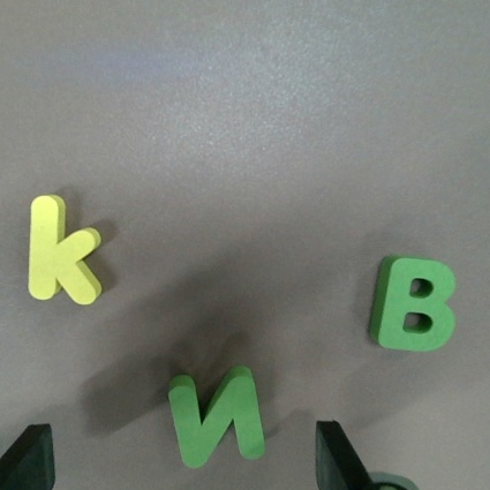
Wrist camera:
To grasp the green letter located at (233, 404), the jaws have to slide right.
